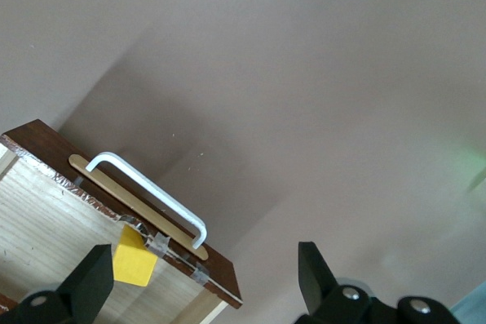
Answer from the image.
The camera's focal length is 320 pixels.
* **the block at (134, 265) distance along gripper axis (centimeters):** 19.3
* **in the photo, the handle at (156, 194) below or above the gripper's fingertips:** above
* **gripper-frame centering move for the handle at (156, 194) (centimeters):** left by 7.0, down by 3.4
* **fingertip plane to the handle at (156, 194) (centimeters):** 20.3
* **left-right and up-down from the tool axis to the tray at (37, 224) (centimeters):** left by 22.3, down by 7.8
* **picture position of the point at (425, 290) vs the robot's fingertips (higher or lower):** lower
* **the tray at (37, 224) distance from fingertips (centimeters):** 32.4
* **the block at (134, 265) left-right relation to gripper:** left
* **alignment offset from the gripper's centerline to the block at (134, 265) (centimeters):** left by 9.6, down by 11.7
